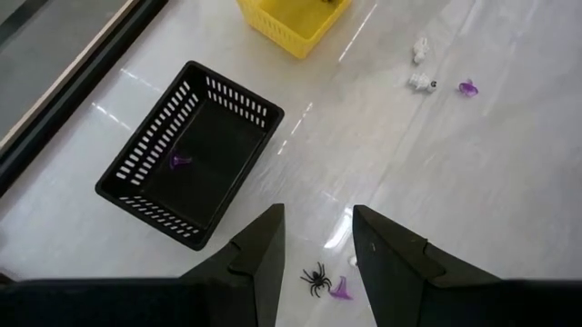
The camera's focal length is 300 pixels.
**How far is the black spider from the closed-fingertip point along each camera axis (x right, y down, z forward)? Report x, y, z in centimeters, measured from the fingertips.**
(1.5, 9.6, 19.9)

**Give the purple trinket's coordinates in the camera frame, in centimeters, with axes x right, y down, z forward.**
(5.2, 12.9, 30.7)

